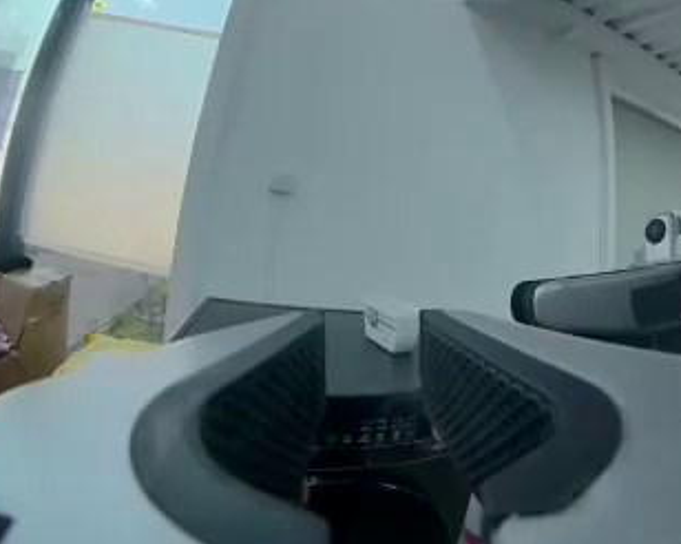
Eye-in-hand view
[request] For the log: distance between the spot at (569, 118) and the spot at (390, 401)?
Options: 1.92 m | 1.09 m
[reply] 1.92 m
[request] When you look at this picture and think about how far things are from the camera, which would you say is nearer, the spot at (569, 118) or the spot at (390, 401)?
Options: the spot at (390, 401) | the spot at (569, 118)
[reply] the spot at (390, 401)
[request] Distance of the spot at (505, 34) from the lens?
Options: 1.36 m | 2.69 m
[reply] 1.36 m
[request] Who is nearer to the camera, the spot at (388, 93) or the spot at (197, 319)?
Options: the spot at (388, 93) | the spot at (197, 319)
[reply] the spot at (197, 319)
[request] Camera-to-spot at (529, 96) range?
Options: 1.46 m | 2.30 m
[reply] 1.46 m
